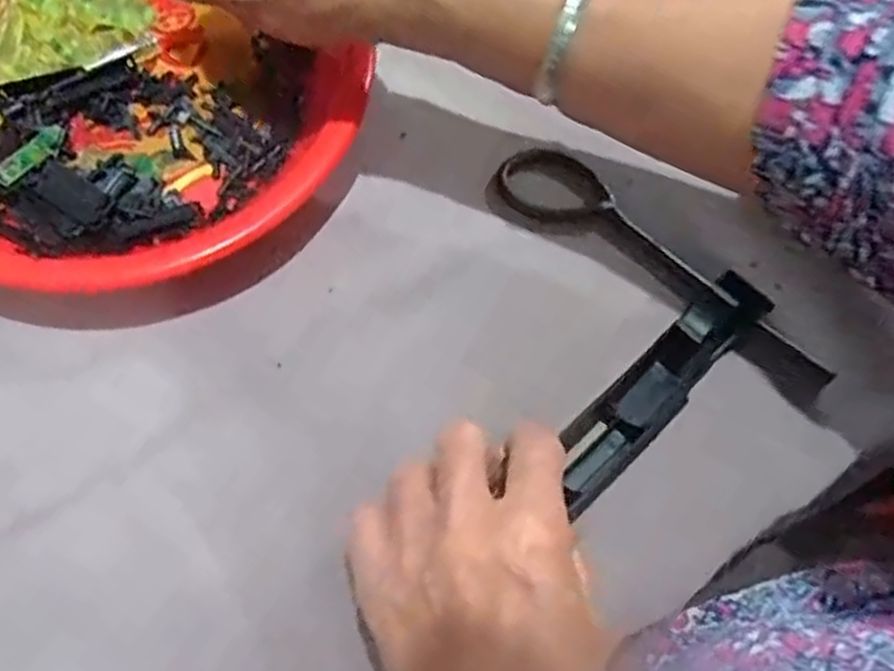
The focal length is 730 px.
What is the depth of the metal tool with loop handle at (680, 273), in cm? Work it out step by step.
Opposite edges: (499, 164), (834, 379)
Real size ≈ 19.0 cm
Size in pixels = √((834 - 499)² + (379 - 164)²) = 398 px
Depth = focal length × real size / size in pixels = 730 × 19.0 / 398 = 34.8 cm
